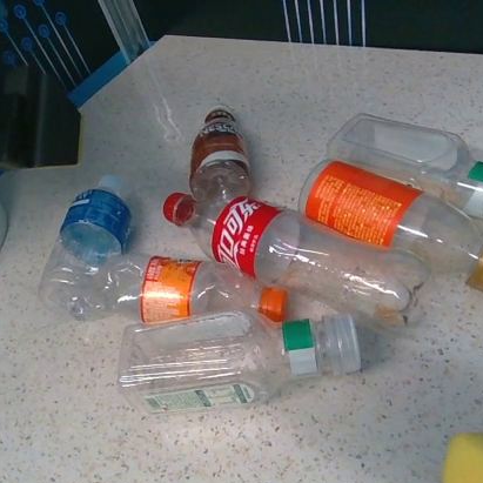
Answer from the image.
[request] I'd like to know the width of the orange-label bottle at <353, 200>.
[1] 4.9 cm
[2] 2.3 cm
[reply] 1
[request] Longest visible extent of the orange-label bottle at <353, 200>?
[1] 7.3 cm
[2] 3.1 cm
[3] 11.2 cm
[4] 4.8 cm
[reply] 1
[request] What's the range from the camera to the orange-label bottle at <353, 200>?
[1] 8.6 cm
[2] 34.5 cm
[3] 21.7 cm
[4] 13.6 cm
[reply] 2
